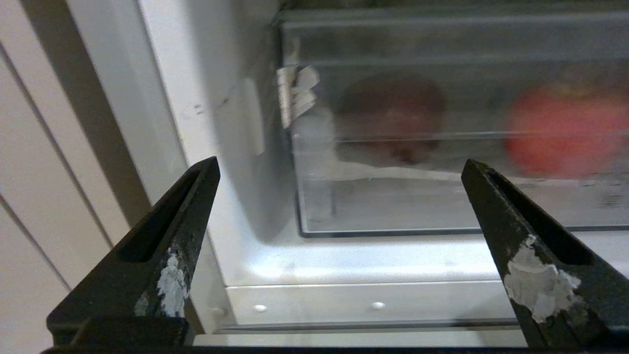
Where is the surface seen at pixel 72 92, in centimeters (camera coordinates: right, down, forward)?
(-12.4, -4.5, 16.6)

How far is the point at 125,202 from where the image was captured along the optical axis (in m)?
0.20

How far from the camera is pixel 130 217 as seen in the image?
0.20 meters

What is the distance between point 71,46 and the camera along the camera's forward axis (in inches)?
6.16

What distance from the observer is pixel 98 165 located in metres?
0.19

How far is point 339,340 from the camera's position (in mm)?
237

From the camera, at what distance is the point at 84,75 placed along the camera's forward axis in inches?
6.43

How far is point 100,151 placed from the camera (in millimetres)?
182

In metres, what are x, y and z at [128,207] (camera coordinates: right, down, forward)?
(-0.115, 0.018, 0.200)

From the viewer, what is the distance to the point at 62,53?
0.516 ft

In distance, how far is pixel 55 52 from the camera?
156 millimetres

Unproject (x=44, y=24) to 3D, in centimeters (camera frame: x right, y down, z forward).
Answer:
(-12.5, -7.2, 15.1)
